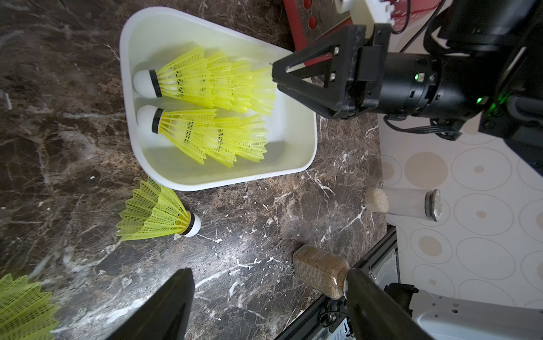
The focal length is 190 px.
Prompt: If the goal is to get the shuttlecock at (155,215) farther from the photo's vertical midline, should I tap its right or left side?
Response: right

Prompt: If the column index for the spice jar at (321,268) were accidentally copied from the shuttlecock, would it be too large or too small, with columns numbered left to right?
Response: too small

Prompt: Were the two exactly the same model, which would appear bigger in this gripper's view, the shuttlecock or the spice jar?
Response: the shuttlecock

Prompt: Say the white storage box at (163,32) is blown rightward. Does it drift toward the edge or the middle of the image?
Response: the middle

